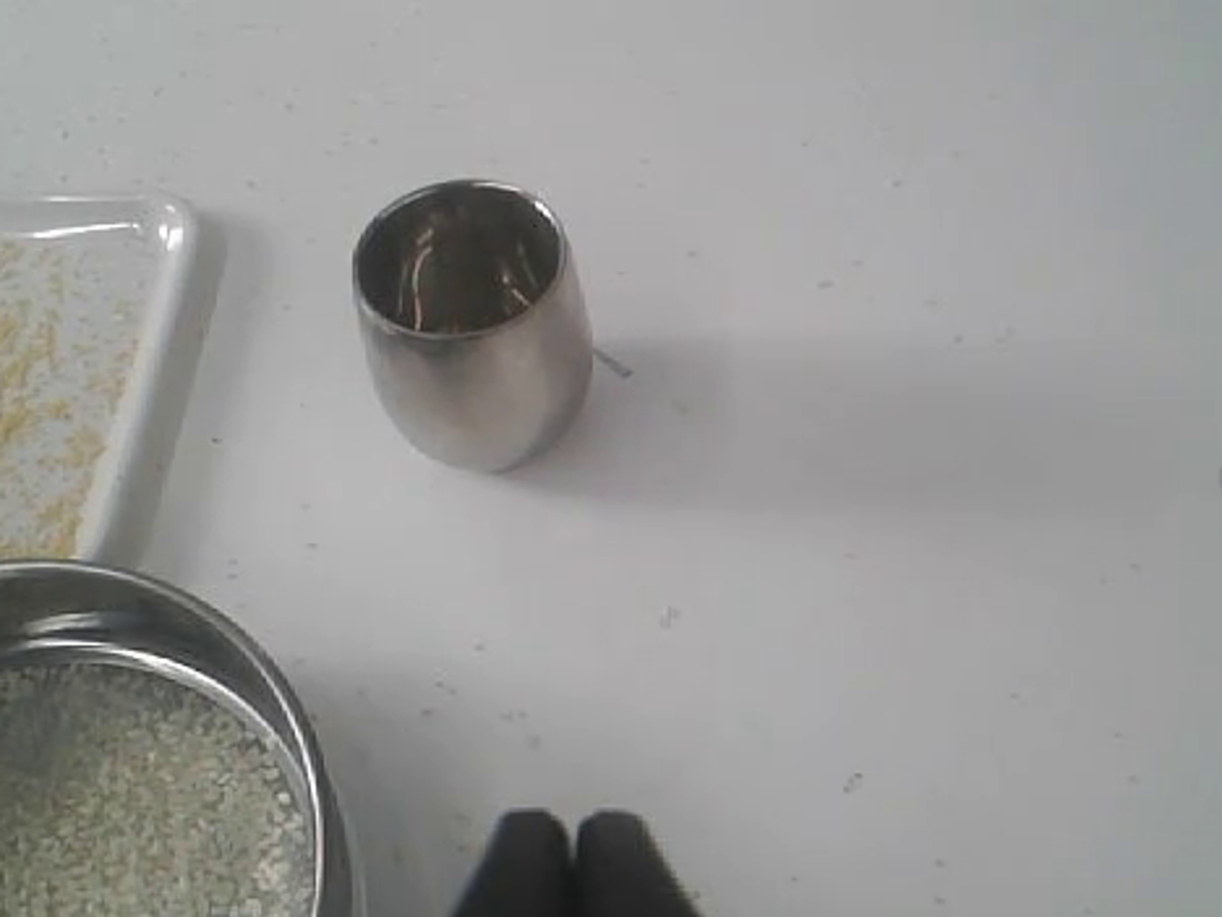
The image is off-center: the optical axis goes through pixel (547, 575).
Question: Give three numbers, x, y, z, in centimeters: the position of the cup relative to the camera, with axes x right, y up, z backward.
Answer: (-2.8, 9.5, -44.1)

